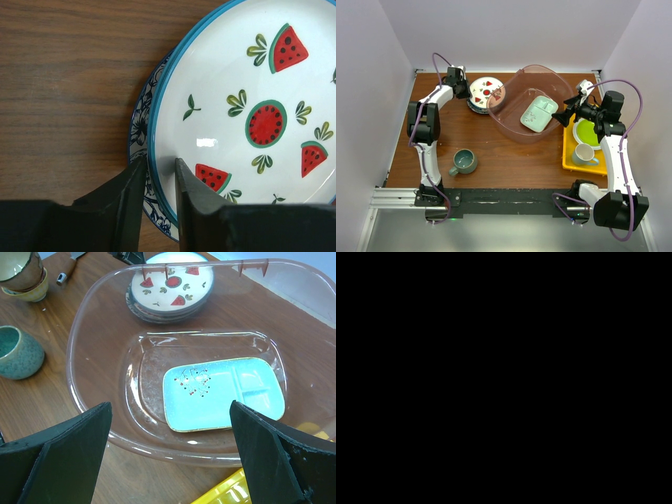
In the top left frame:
- Follow the gripper's pointing line: does it get within 0.02 m of the watermelon plate seen at (231, 131)?
= No
- Please say if the blue plate seen at (139, 131) is on the left or right of the tool.
= left
- Depth to the watermelon plate seen at (231, 131), please. I need it in m.
= 0.162
